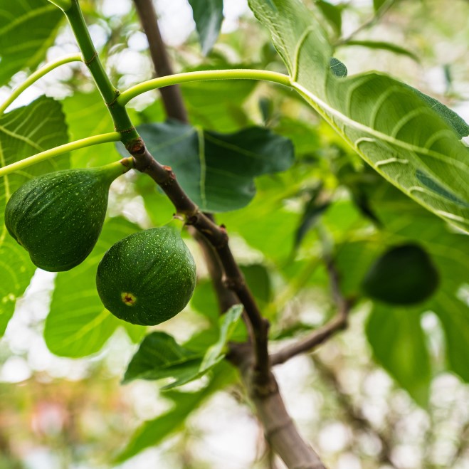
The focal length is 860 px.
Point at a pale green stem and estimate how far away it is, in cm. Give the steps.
Location: (201, 77)
Endpoints: (120, 94), (287, 75)
Apparent size = sqrt((287 - 120)**2 + (94 - 75)**2) = 168 px
True size ~ 6.8 cm
Depth = focal length * true size / apparent size = 860 * 6.8 / 168 = 34.8 cm
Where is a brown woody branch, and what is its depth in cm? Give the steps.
Location: (219, 246)
Endpoints: (140, 139), (268, 387)
Apparent size = sqrt((268 - 140)**2 + (387 - 139)**2) = 279 px
True size ~ 12.8 cm
Depth = focal length * true size / apparent size = 860 * 12.8 / 279 = 39.5 cm
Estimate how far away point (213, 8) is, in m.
0.50
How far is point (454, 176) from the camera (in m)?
0.32
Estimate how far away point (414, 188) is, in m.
0.34
